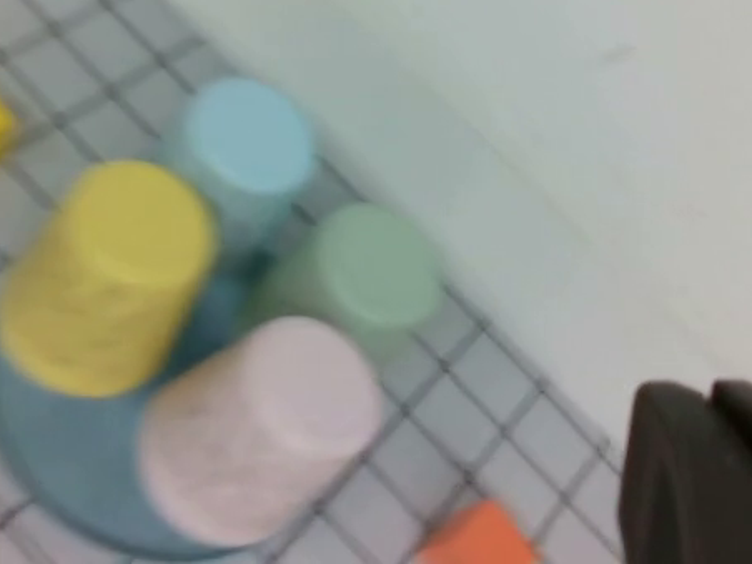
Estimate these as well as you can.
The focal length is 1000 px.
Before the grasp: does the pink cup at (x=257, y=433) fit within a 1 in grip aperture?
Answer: no
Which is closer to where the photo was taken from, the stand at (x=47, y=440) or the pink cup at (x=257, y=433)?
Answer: Looks like the pink cup.
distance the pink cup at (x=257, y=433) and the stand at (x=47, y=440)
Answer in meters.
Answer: Somewhere around 0.149 m.
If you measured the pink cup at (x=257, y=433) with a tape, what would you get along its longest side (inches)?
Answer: It's 4.3 in long.
